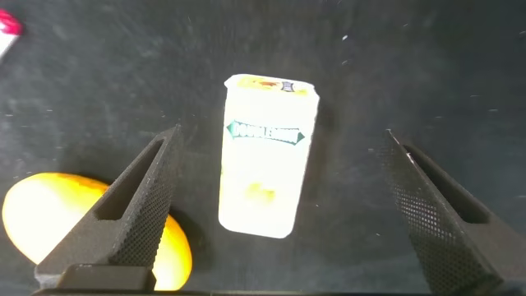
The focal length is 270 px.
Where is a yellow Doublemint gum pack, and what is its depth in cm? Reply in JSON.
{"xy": [271, 106], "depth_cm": 11.6}
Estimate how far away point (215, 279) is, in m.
0.216
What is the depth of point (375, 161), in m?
0.163
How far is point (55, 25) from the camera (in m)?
0.150
